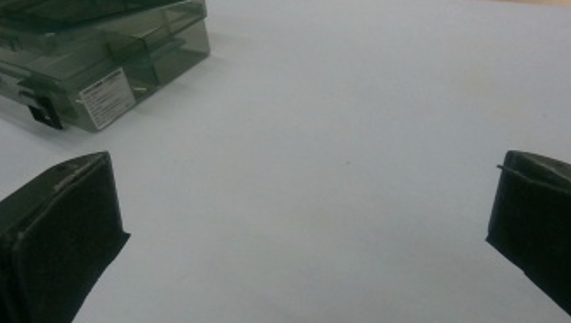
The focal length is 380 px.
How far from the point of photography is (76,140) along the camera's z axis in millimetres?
246

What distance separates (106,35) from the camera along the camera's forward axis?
0.792 ft

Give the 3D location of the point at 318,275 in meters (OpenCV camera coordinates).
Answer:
(0.013, 0.047, 0.153)

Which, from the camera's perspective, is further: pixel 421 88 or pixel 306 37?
pixel 306 37

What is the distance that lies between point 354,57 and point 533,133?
136mm

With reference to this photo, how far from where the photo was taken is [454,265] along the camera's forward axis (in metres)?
0.150

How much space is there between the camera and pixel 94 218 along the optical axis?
0.256ft

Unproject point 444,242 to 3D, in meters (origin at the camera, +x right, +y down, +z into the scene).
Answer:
(0.067, 0.034, 0.158)

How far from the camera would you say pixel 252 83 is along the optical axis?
0.281 metres

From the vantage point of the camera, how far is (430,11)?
0.349m

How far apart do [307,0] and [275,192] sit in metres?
0.279

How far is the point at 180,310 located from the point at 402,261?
9.2 centimetres

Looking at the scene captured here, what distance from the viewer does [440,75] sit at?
263mm

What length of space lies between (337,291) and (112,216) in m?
0.094

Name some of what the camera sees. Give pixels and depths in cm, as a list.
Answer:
- box (69, 45): 22.5 cm

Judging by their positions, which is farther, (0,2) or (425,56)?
(0,2)

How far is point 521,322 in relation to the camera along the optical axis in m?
0.130

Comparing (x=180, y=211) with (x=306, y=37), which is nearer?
(x=180, y=211)
